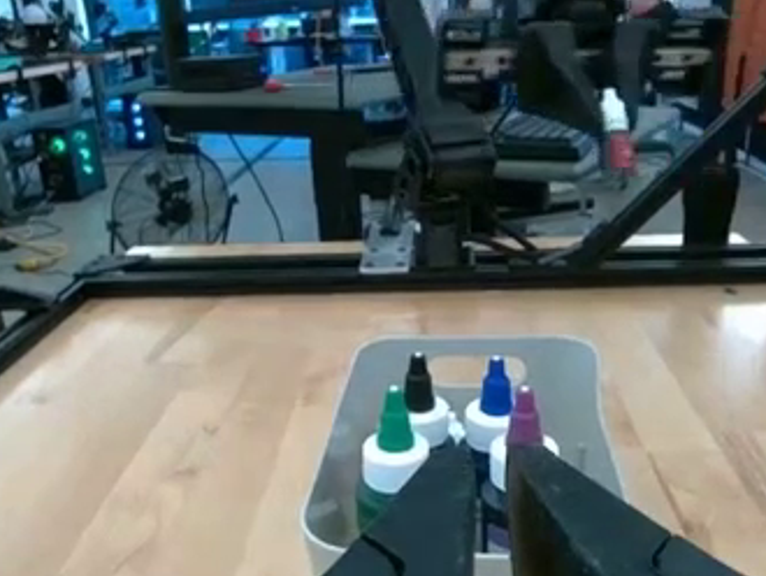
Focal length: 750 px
Q1. Lateral offset direction of the grey tray at column 558, row 358 relative to the TCP: left or right? Use a full sentence.
A1. Compared with the jaws, the grey tray at column 558, row 358 is off to the right.

